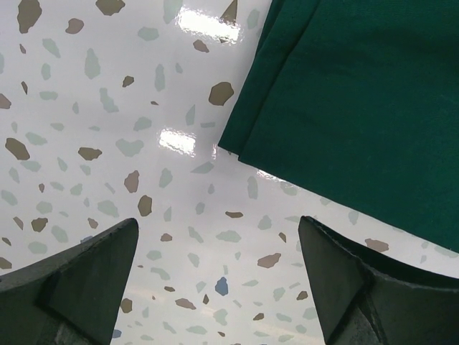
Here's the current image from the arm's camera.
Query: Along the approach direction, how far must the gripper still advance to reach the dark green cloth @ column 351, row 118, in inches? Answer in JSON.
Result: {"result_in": 3}
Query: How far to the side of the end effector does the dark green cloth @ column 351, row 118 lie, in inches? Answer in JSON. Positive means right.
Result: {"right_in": 4}
